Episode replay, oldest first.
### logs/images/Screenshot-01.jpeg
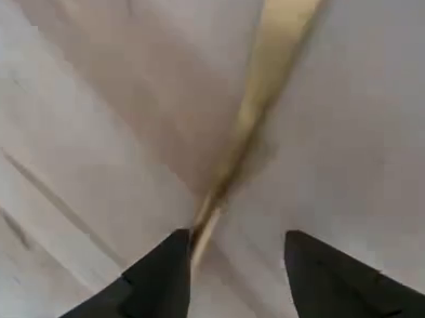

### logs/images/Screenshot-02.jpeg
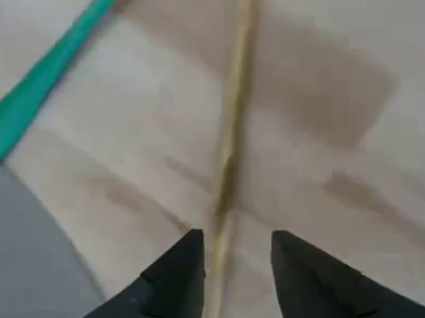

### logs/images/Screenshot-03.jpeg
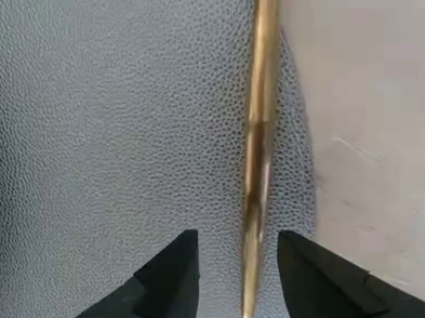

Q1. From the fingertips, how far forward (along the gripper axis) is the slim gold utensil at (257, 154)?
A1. approximately 15 millimetres

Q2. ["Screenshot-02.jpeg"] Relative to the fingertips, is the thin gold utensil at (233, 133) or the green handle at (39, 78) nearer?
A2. the thin gold utensil

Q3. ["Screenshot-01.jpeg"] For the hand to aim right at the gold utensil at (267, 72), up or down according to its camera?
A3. up

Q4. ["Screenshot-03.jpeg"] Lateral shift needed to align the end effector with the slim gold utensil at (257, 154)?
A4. 5 millimetres to the right

